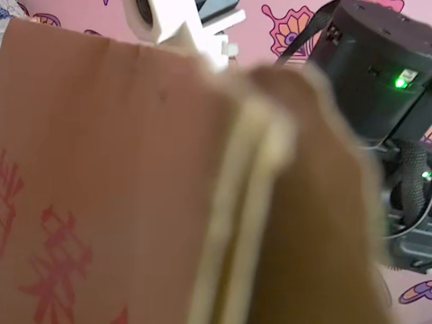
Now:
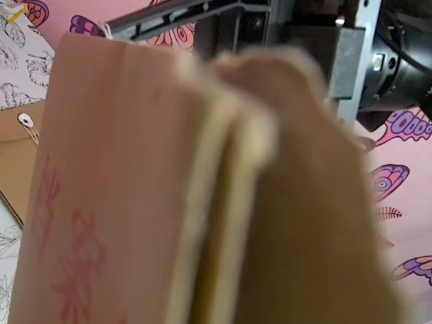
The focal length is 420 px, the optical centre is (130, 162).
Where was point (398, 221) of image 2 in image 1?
hidden
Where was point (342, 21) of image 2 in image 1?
moved
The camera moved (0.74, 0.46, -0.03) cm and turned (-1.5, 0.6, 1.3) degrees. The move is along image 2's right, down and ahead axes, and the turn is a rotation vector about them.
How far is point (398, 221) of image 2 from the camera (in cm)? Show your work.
In image 1: hidden, so can't triangulate
Depth by eye ≈ 71.9 cm
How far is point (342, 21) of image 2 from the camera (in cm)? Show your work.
In image 1: it moved, so can't triangulate
Depth by eye ≈ 17.5 cm
